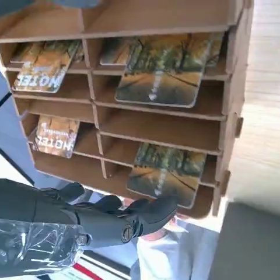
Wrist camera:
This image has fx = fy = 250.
Question: Tell me which of the spot at pixel [205, 183] and the spot at pixel [250, 160] sits nearer to the lens.
[A] the spot at pixel [205, 183]
[B] the spot at pixel [250, 160]
Answer: [A]

Question: What distance separates the hotel card near [163, 171] from the camera?
[A] 55 cm
[B] 94 cm
[C] 33 cm
[D] 19 cm
Answer: [D]

Question: hey which is further back, the spot at pixel [63, 140] or the spot at pixel [72, 26]
[A] the spot at pixel [72, 26]
[B] the spot at pixel [63, 140]
Answer: [B]

